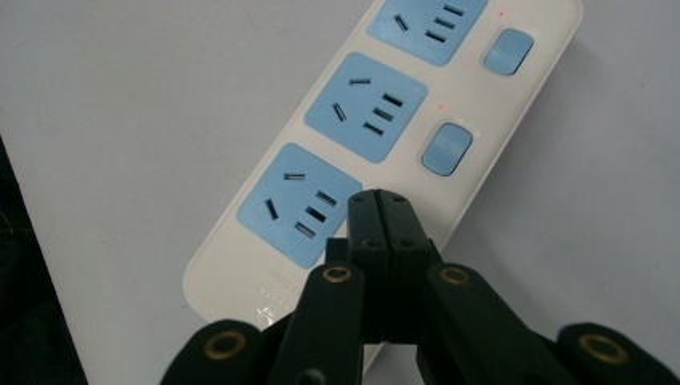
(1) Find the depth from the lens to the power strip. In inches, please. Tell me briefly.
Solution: Approximately 4.7 in.
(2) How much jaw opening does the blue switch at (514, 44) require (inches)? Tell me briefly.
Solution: Around 0.4 in across.
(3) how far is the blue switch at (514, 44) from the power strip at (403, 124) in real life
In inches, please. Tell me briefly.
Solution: Straight line: 1.9 in.
